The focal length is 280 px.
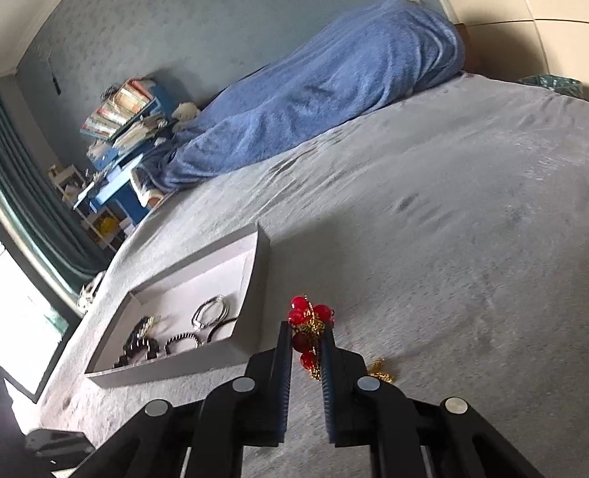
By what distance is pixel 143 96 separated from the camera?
1.45 metres

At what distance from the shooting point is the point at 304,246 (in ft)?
1.12

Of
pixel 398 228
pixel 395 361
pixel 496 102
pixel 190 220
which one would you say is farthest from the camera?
pixel 190 220

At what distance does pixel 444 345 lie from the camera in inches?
6.05

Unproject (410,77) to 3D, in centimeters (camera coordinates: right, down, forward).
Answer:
(34.7, -50.5, 70.7)

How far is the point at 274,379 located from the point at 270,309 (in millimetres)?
195

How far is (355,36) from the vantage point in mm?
787

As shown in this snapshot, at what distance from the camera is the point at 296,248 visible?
347mm

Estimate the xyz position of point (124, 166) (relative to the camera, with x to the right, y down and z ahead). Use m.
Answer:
(-1.016, -0.453, 1.434)

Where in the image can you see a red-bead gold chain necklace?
(308, 324)

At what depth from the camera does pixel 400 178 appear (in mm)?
361

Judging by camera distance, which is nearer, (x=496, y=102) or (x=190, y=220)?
(x=496, y=102)

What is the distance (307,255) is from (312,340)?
21.0 centimetres

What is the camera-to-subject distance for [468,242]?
0.21 m

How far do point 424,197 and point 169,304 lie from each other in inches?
15.13

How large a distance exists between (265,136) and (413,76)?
1.768 feet

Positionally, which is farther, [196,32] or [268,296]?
[196,32]

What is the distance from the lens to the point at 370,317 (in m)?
0.21
